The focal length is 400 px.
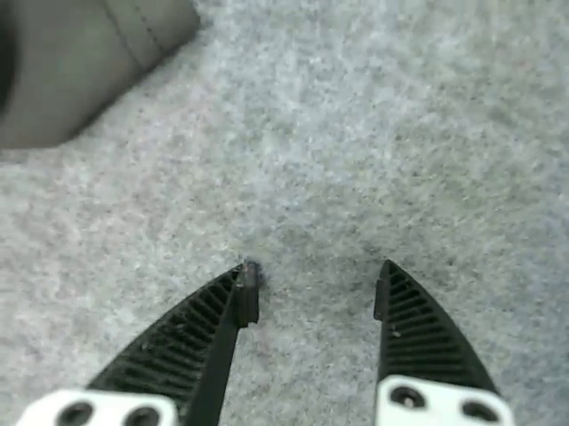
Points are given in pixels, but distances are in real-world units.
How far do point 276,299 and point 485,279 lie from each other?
0.212 ft

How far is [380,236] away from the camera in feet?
0.39

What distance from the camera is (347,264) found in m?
0.12

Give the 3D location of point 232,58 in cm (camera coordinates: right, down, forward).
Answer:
(-1.1, -4.0, 10.6)

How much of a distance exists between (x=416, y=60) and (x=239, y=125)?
0.05 metres

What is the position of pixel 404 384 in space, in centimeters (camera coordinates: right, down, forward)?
(2.4, 3.2, 7.5)

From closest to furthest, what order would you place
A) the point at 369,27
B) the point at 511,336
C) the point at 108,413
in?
1. the point at 108,413
2. the point at 369,27
3. the point at 511,336

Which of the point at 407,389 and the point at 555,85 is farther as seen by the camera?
the point at 555,85

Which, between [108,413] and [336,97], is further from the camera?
[336,97]

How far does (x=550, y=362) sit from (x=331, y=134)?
0.10 meters

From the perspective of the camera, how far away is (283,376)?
133mm

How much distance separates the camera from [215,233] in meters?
0.12

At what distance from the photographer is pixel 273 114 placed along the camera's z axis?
0.11 metres

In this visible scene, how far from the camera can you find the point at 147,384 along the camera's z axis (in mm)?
79

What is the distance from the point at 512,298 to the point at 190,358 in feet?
0.33

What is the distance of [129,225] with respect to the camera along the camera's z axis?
118 millimetres

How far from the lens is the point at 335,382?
0.13 meters
